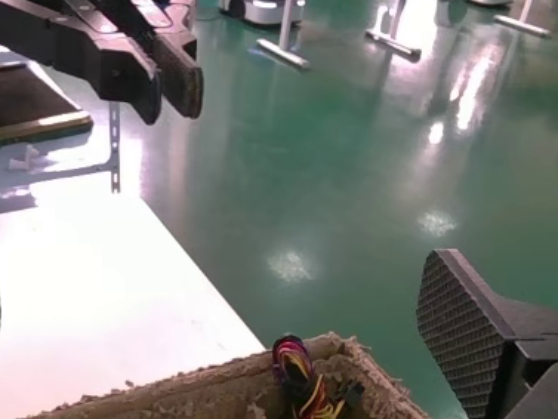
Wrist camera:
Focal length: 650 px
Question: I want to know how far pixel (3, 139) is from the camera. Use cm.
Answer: 176.3 centimetres

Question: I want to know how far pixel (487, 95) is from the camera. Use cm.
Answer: 394.3 centimetres

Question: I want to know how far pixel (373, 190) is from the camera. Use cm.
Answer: 281.0 centimetres

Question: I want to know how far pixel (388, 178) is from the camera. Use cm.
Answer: 291.5 centimetres

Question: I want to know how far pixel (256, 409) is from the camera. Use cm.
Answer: 45.4 centimetres

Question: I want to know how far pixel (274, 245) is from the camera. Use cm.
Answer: 236.7 centimetres

